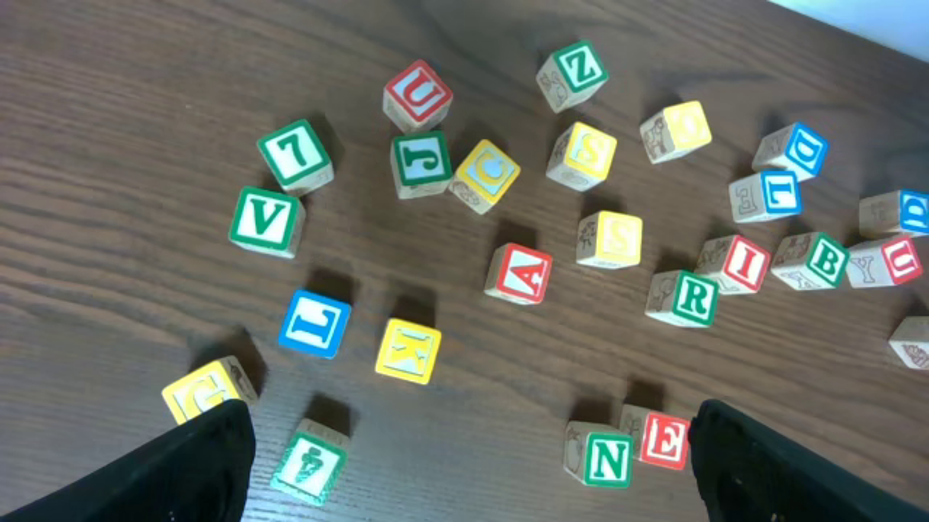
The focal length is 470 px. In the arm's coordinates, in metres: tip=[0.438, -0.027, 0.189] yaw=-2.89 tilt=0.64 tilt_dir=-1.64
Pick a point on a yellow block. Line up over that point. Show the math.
Yellow block: at (411, 341)
Spot straight below the gripper: (394, 367)
Offset right in the picture ≈ 0.009 m
Offset up in the picture ≈ 0.014 m
Picture right, in the arm's axes = (cos(yaw), sin(yaw)) = (cos(-2.89), sin(-2.89)) = (-0.969, -0.249)
Picture up, in the arm's axes = (-sin(yaw), cos(yaw)) = (0.249, -0.969)
Move = offset right × picture right + offset up × picture up = 0.009 × (-0.969, -0.249) + 0.014 × (0.249, -0.969) = (-0.005, -0.016) m
New position = tip + move = (0.438, -0.027) + (-0.005, -0.016) = (0.433, -0.043) m
Length of the move = √((-0.005)² + (-0.016)²) = 0.017 m
Lined up before moving (within 0.02 m)? 0.017 < 0.02, so yes
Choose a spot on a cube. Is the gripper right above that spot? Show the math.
Cube: at (675, 129)
Spot straight below the gripper: (394, 367)
Offset right in the picture ≈ 0.178 m
Offset up in the picture ≈ 0.153 m
Picture right, in the arm's axes = (cos(yaw), sin(yaw)) = (cos(-2.89), sin(-2.89)) = (-0.969, -0.249)
Picture up, in the arm's axes = (-sin(yaw), cos(yaw)) = (0.249, -0.969)
Move = offset right × picture right + offset up × picture up = 0.178 × (-0.969, -0.249) + 0.153 × (0.249, -0.969) = (-0.134, -0.193) m
New position = tip + move = (0.438, -0.027) + (-0.134, -0.193) = (0.304, -0.220) m
Length of the move = √((-0.134)² + (-0.193)²) = 0.235 m
Lined up (within 0.02 m)? 0.235 ≥ 0.02, so no
